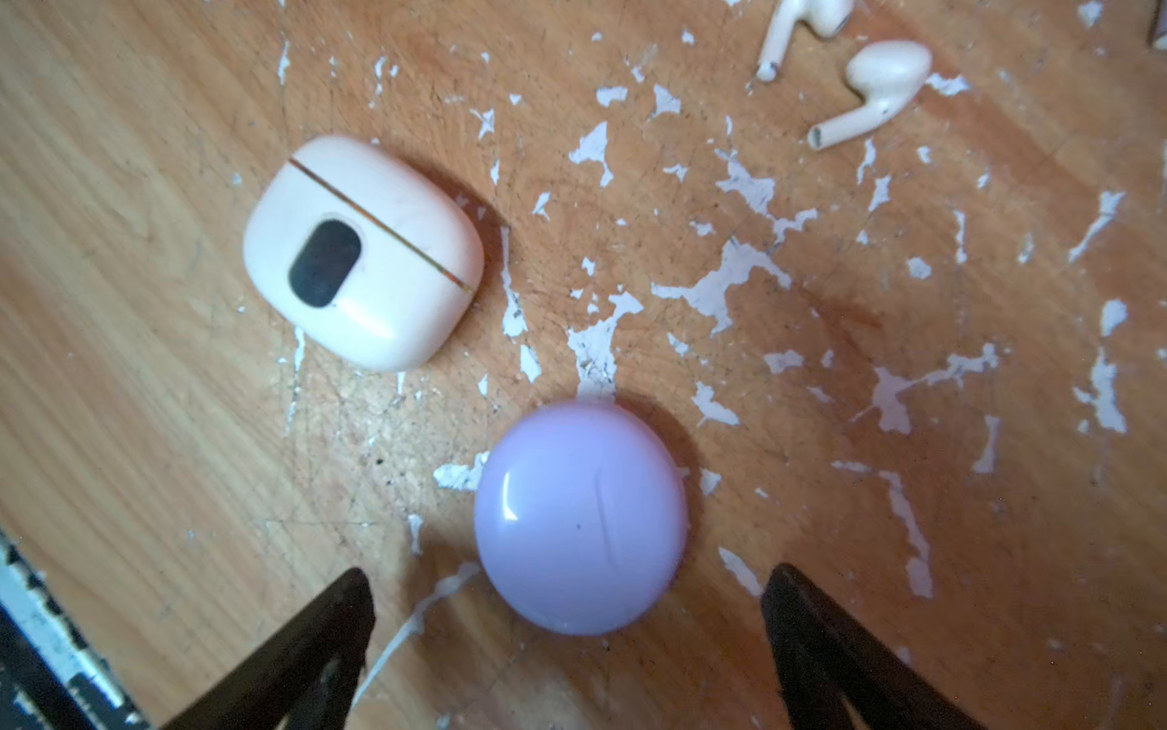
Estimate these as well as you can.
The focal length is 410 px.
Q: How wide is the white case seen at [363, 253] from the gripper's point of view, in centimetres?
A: 5.2 centimetres
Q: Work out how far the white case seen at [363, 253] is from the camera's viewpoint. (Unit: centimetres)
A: 9.1 centimetres
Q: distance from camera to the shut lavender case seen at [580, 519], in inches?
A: 3.6 inches
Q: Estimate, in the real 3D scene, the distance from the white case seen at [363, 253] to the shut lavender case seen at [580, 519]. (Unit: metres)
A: 0.074 metres
